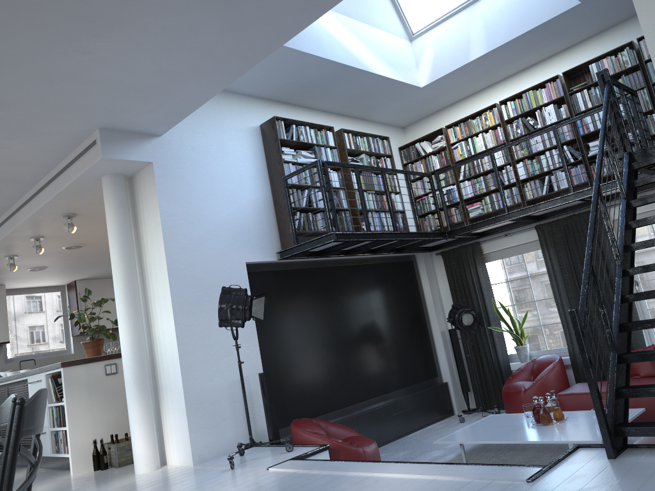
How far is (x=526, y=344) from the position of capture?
793cm

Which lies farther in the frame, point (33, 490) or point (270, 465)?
point (33, 490)

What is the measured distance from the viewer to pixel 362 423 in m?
6.97

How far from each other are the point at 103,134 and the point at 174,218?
1070 millimetres

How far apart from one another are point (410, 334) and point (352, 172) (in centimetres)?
249

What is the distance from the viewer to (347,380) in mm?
7098

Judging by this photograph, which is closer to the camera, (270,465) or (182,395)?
(270,465)

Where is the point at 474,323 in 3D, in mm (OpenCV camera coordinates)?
(2142, 1468, 8233)

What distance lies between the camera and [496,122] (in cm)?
789

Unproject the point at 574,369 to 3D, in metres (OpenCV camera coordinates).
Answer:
(3.17, 1.88, 7.28)

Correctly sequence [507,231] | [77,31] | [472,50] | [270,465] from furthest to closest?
[507,231] → [472,50] → [270,465] → [77,31]

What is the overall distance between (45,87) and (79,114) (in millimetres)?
584

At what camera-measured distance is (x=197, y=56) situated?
4569 millimetres

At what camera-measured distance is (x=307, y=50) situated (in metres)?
6.29

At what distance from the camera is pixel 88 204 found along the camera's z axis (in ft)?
22.4

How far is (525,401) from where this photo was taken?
6801 mm

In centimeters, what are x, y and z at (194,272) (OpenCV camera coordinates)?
(-137, 51, 584)

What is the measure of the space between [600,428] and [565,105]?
506 centimetres

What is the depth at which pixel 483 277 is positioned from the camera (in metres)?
8.16

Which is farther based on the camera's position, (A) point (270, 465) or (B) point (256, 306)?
(B) point (256, 306)

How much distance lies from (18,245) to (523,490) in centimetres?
759

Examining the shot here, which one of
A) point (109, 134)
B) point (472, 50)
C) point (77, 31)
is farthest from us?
point (472, 50)

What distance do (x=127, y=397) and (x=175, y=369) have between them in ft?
1.85
